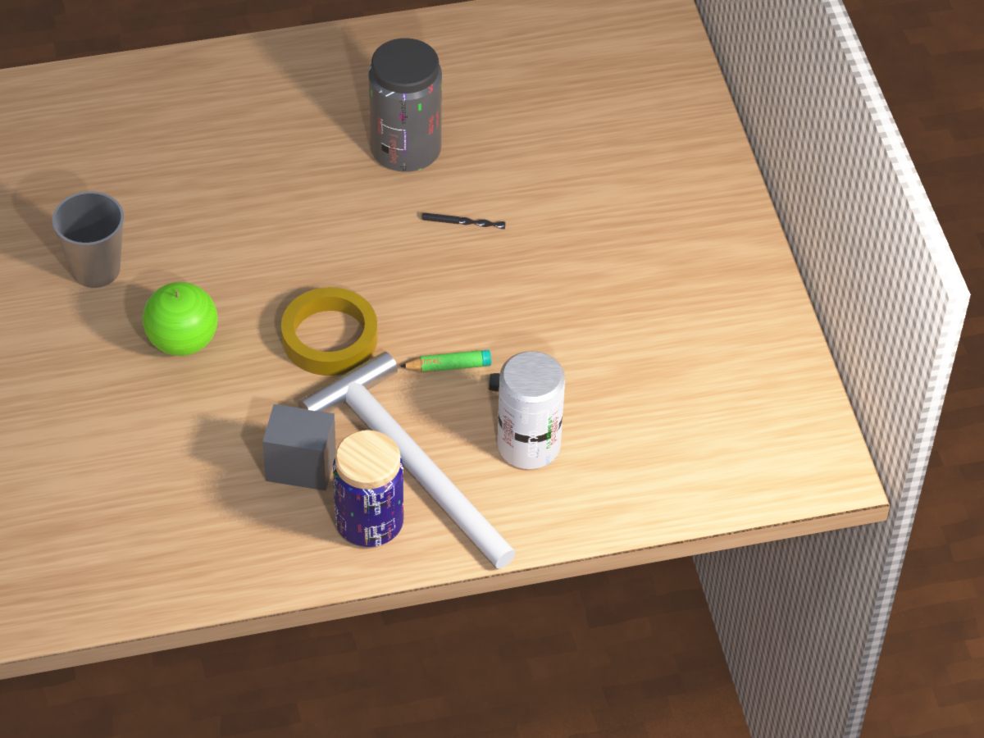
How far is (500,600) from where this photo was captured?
369.5cm

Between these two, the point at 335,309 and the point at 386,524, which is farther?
the point at 335,309

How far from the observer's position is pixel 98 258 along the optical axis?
2.855m

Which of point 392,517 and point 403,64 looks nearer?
point 392,517

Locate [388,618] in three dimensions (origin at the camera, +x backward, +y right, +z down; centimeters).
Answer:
(-367.3, -14.3, 34.4)

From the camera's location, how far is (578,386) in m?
2.831

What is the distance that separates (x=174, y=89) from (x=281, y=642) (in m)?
0.897

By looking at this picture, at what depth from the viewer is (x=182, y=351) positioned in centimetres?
281.2

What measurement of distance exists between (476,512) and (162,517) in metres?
0.320

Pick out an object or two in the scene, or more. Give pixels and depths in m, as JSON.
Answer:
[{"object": "marker", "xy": [450, 361], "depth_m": 2.829}]

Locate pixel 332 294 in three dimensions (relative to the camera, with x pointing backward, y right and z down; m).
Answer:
(-2.871, -0.172, -0.080)

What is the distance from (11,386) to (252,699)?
35.52 inches

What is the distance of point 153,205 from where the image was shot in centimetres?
297.8

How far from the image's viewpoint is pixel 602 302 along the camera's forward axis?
2903 mm

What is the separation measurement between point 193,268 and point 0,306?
0.699 feet

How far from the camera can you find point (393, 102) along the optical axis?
2921mm

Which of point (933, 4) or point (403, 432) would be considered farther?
point (933, 4)

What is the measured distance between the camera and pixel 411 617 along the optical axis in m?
3.675
